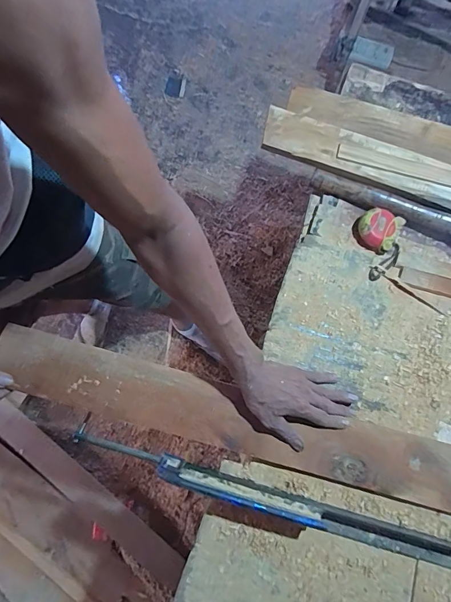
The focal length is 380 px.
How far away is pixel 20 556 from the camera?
3.889 ft

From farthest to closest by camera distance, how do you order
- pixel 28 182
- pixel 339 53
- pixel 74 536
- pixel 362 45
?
pixel 362 45, pixel 339 53, pixel 74 536, pixel 28 182

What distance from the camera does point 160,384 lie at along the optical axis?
625 mm

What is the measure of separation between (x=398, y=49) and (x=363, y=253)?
1.458 m

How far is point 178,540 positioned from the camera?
47.41 inches

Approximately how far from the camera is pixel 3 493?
1233 millimetres

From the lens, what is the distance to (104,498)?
124.1cm

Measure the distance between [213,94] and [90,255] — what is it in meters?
1.241

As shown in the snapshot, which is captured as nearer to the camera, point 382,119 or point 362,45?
point 382,119

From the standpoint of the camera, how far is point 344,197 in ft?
2.383

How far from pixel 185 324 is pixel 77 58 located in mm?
1085

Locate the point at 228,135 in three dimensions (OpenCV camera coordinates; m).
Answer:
(0.013, -0.677, 1.567)

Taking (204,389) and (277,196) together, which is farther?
(277,196)

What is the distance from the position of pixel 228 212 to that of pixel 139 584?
128.5cm

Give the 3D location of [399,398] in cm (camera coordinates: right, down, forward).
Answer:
(29.5, 16.6, 65.0)

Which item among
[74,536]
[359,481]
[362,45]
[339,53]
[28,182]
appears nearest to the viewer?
[28,182]

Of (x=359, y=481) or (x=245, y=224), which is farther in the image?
(x=245, y=224)

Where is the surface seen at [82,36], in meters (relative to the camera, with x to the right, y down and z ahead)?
(-0.079, -0.147, 0.213)

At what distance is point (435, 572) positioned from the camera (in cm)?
58.1

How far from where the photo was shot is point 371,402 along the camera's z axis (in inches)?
25.46

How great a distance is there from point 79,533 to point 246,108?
167.2cm

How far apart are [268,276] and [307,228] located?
695mm

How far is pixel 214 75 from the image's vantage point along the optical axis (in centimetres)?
162.1
